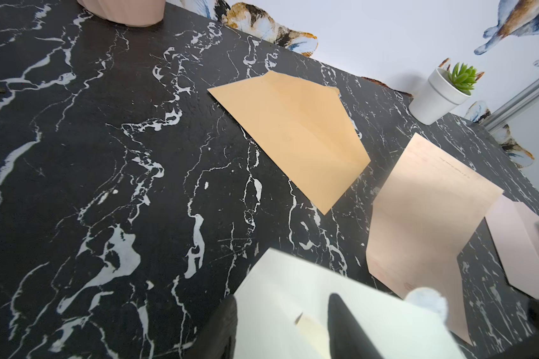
Q: Gripper-frame vertical error to the envelope at [289, 111] (centimetres)? Just the number. Use signs: + is down.
A: -3.5
Q: Relative to the gripper, how far over to the left or right is the envelope at [289, 111] (centimetres)? Just the number. Count right as positive.
A: 0.8
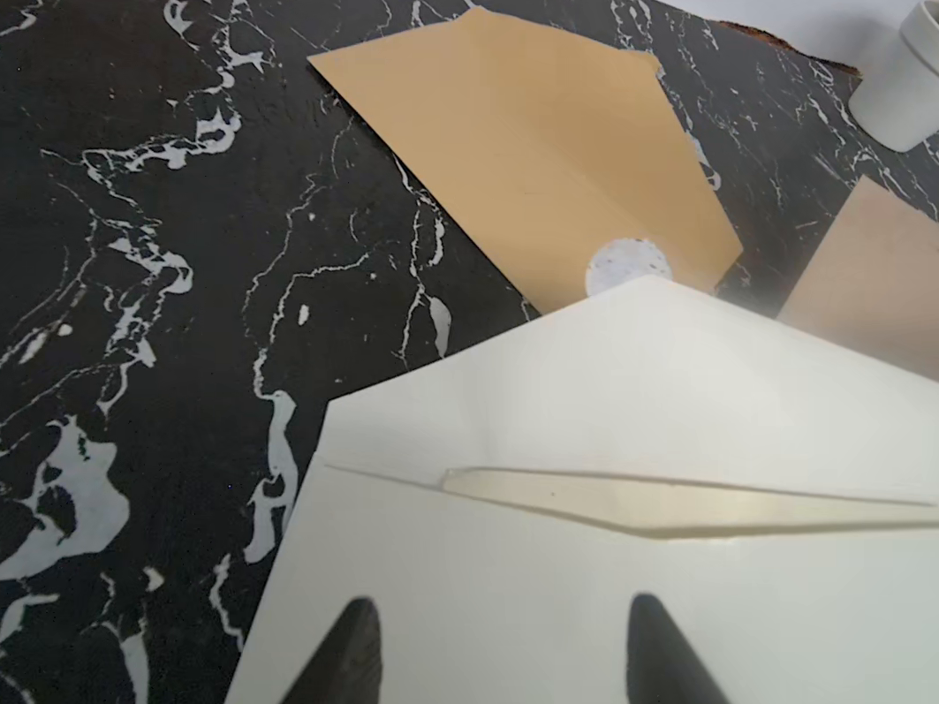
Q: Gripper-frame vertical error to the envelope at [522, 116] (centimetres)? Just the number. Count down as positive.
A: -1.9
Q: Relative to the gripper, how far over to the left or right is the envelope at [522, 116] (centimetres)? Just the number. Use signs: + is right.
A: 0.8
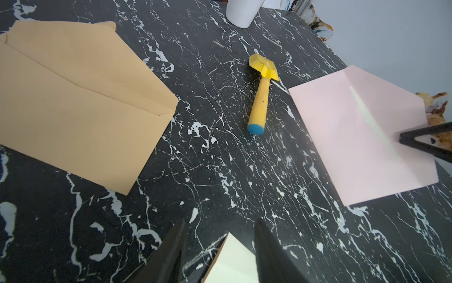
Q: Gripper-frame vertical error to the cream envelope at [357, 111] (centimetres)? Just the number. Count down as positive.
A: -0.2
Q: Relative to the gripper, how far over to the left or right is the cream envelope at [357, 111] (centimetres)? Just the number. Positive means right.
A: 23.7
